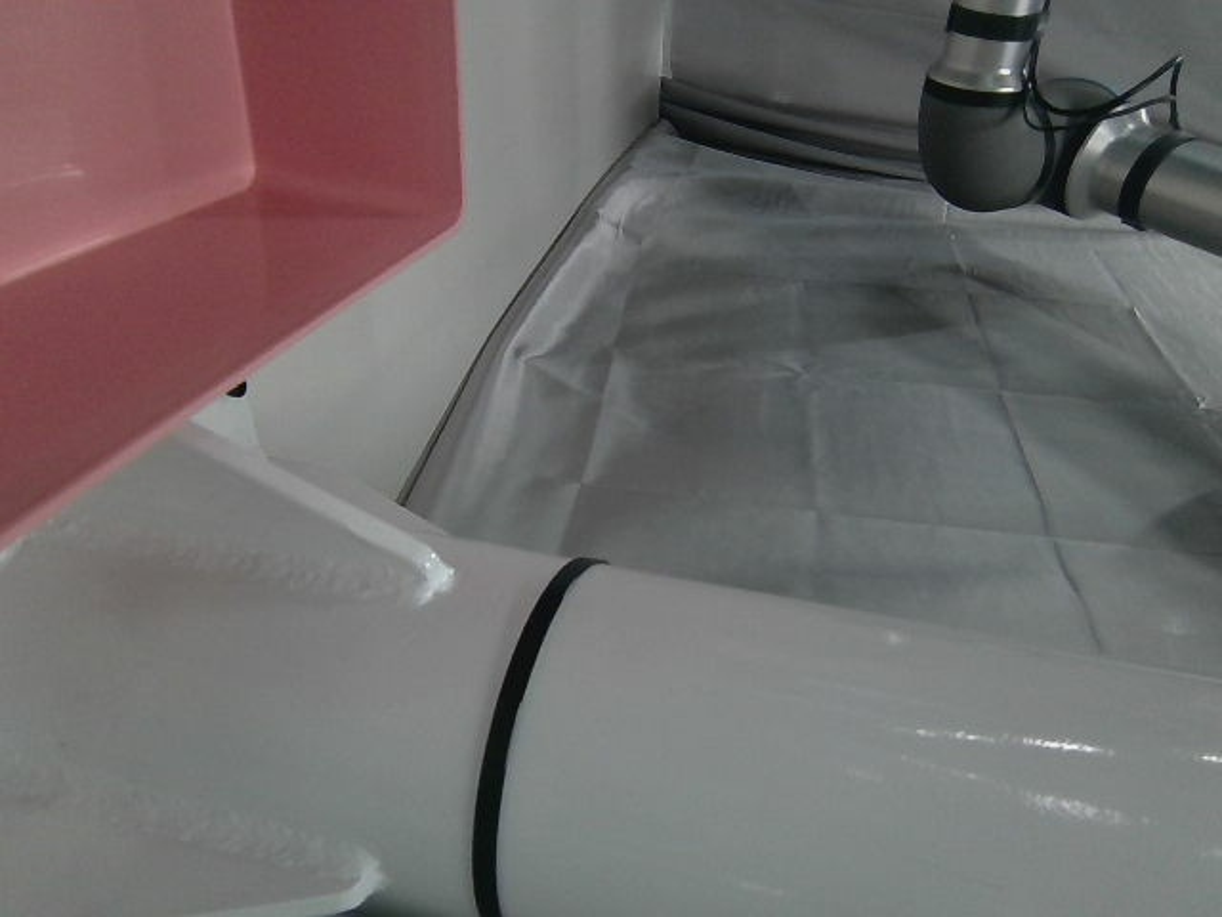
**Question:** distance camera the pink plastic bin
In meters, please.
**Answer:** approx. 0.365 m

